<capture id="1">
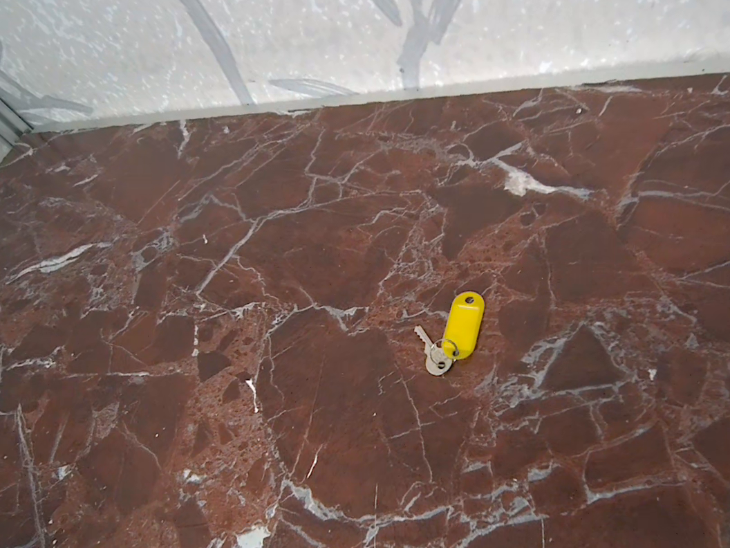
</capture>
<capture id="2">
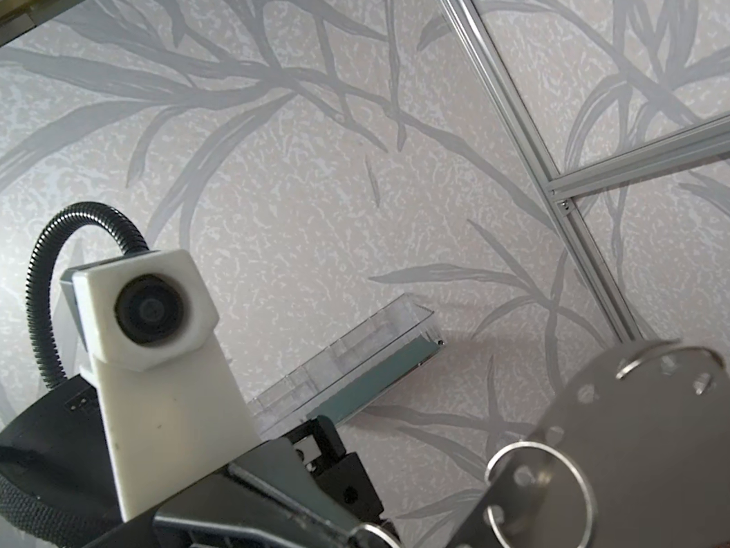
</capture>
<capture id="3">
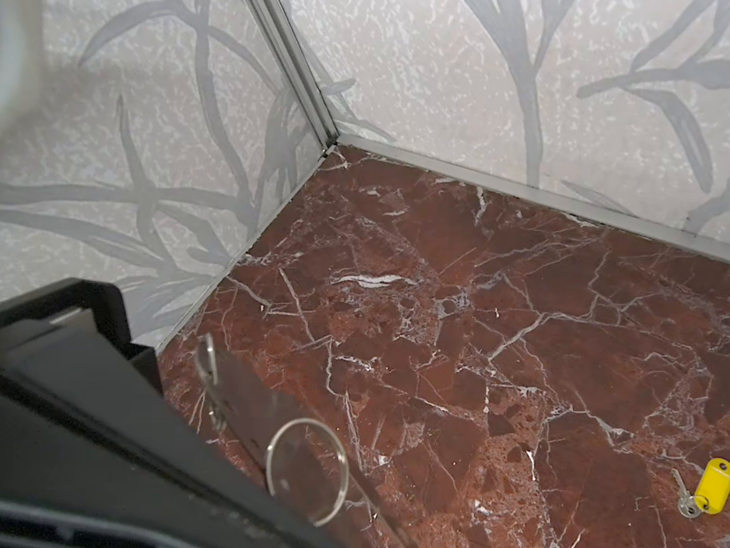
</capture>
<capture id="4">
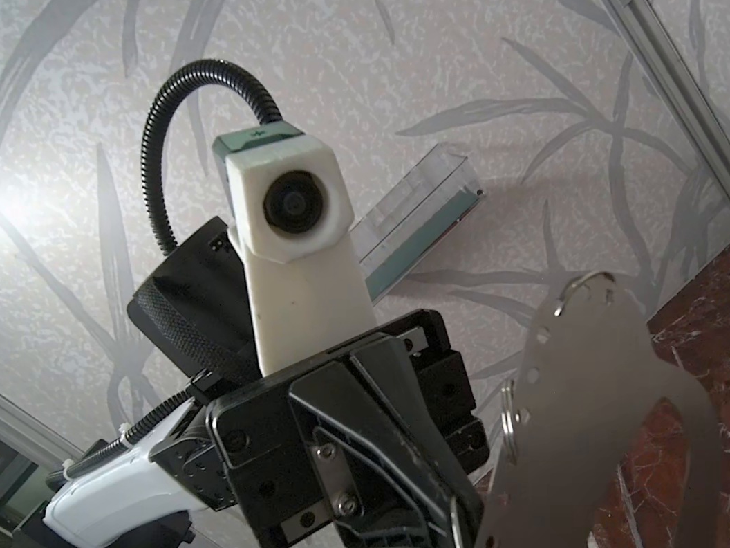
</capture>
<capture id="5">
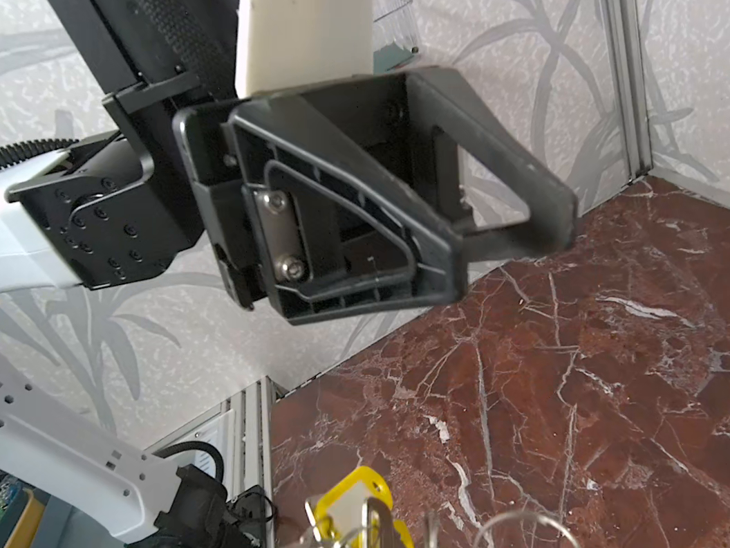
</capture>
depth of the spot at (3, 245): 25.9 cm.
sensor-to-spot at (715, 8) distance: 53.5 cm.
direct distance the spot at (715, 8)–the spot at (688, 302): 32.5 cm.
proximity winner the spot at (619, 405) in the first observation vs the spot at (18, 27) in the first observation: The spot at (619, 405) in the first observation.
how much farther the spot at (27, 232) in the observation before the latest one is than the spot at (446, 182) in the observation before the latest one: 12.2 cm.
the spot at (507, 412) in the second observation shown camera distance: 78.3 cm.
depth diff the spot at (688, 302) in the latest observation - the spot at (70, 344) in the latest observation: -23.9 cm.
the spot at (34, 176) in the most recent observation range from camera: 25.1 cm.
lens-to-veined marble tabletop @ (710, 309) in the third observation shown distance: 44.1 cm.
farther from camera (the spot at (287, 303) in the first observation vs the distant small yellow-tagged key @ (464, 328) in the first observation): The spot at (287, 303) in the first observation.
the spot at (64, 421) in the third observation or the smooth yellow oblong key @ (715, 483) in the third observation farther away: The smooth yellow oblong key @ (715, 483) in the third observation.
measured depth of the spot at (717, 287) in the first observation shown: 25.6 cm.
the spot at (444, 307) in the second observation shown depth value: 76.9 cm.
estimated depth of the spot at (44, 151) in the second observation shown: 69.0 cm.
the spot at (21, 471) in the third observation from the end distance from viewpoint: 8.1 cm.
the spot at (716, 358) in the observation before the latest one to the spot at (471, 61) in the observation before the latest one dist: 49.1 cm.
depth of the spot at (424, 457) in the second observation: 76.1 cm.
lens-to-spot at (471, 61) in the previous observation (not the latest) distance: 67.2 cm.
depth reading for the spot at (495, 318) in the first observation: 29.9 cm.
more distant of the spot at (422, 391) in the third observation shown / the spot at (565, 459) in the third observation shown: The spot at (422, 391) in the third observation shown.
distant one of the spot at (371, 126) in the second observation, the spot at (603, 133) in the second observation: The spot at (371, 126) in the second observation.
